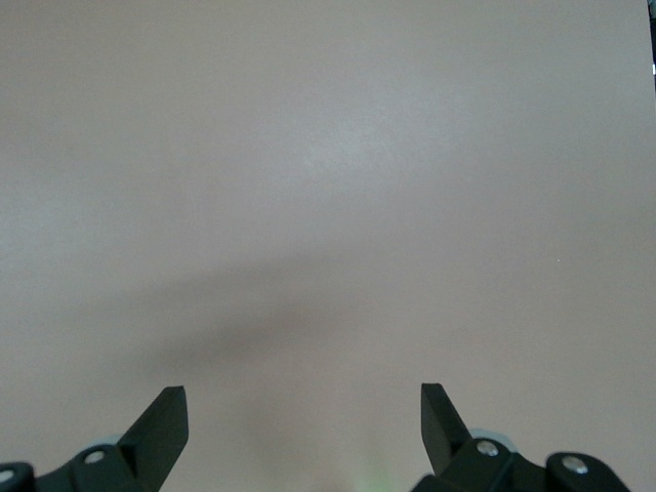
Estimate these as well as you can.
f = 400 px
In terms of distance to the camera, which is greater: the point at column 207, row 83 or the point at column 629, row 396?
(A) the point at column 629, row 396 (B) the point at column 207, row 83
A
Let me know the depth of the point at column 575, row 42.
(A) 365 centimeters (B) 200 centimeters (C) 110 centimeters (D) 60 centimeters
D
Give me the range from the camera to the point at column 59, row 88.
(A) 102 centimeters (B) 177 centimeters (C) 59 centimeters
C
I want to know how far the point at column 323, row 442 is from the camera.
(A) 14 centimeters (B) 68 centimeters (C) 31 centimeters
B
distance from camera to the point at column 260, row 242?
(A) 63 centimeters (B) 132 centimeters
A
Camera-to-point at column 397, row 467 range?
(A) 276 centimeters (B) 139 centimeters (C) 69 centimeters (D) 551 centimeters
C
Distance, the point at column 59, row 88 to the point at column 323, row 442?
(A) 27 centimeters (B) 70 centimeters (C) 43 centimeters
B
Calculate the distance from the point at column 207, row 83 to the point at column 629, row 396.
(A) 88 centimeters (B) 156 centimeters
A
